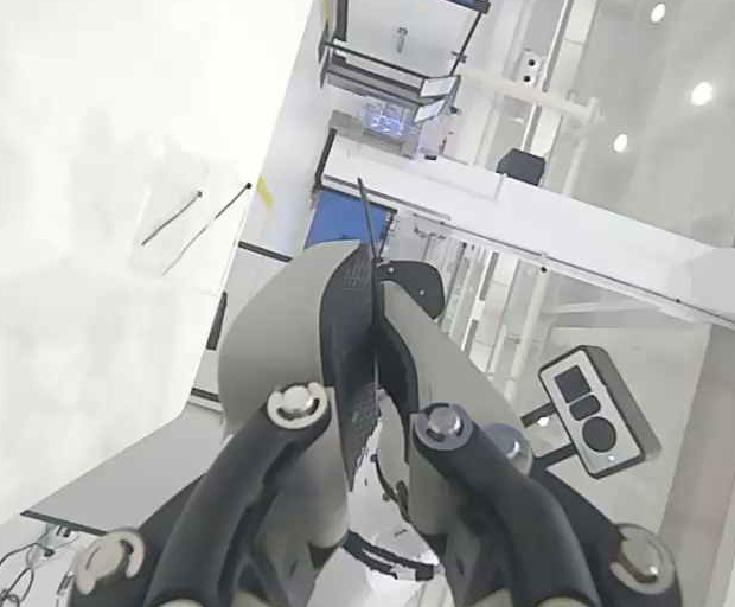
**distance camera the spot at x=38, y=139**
Along the camera's viewing axis, the spot at x=38, y=139 is 0.8 ft out.

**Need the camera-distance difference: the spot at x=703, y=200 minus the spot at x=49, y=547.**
Taking the spot at x=49, y=547 as the reference, the spot at x=703, y=200 is farther away by 5.7 ft.

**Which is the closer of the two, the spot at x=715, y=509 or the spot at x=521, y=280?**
The nearer to the camera, of the spot at x=715, y=509 and the spot at x=521, y=280, is the spot at x=715, y=509.

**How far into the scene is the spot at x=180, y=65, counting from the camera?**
In camera coordinates, the spot at x=180, y=65 has a depth of 1.1 ft.

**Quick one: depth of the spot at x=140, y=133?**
By my estimate, the spot at x=140, y=133 is 1.1 ft from the camera.

